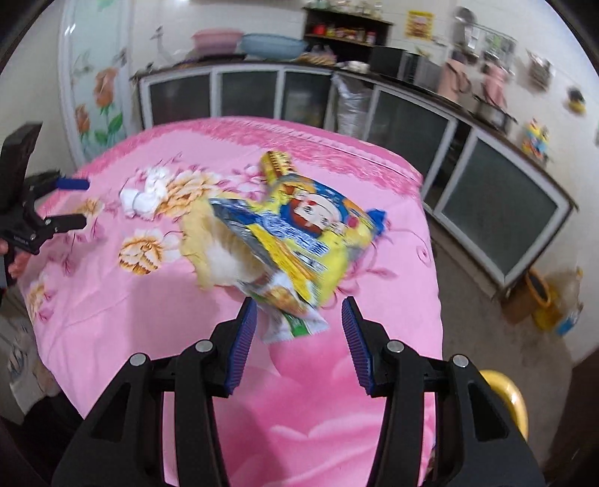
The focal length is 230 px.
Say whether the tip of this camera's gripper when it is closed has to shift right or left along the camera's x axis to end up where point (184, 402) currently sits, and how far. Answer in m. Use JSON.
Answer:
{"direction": "left", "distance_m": 0.034}

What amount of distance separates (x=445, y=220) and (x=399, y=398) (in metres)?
1.321

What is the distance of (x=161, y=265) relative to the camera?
0.244 m

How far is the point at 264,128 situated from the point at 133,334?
0.595 m

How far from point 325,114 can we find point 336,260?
71.87 inches

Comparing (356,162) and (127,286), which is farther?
(356,162)

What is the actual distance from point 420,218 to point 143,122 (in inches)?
59.17

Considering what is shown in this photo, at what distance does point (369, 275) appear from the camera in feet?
0.933

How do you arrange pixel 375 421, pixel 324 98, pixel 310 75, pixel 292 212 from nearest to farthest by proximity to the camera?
pixel 375 421
pixel 292 212
pixel 310 75
pixel 324 98

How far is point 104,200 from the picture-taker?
0.310 meters

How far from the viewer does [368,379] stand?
65mm

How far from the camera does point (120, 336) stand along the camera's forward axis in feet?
0.560

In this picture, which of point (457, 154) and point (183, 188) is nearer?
point (183, 188)

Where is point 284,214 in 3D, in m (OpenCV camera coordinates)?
(-0.020, -0.037, 0.295)

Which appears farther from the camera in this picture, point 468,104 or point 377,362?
point 468,104

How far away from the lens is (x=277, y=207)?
0.300 metres

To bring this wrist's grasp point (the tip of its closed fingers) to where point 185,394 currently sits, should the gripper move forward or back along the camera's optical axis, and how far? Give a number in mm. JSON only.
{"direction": "back", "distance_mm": 79}

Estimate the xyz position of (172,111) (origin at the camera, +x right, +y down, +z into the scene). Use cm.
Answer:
(-79.7, -83.0, 110.5)

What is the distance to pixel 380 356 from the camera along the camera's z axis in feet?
0.240

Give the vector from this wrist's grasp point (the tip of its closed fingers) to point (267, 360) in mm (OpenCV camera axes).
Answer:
(-31, 72, 65)

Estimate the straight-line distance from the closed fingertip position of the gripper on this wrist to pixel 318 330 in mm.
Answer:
108

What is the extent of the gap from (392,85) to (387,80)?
2.54 inches

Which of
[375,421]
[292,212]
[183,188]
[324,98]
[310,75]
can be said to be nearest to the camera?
[375,421]

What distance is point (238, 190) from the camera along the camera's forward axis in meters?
0.366

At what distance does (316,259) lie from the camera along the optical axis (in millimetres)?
247

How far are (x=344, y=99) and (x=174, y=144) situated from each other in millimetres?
1376

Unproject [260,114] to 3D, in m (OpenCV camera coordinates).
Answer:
(-0.278, -0.919, 1.436)
